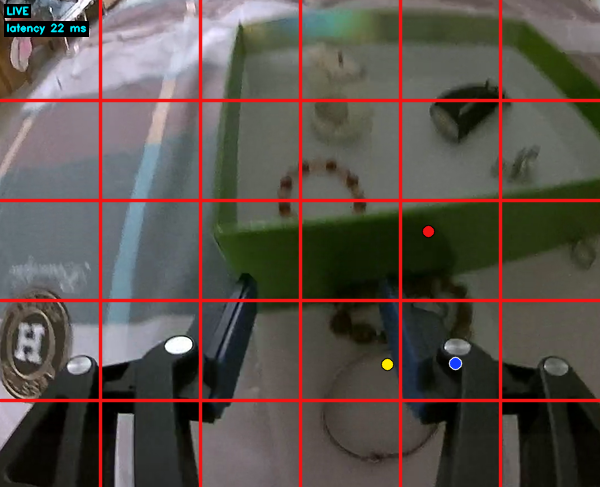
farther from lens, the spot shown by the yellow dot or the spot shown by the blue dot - the spot shown by the yellow dot
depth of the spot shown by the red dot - 13.5 centimetres
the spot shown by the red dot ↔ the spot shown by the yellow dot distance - 7.3 centimetres
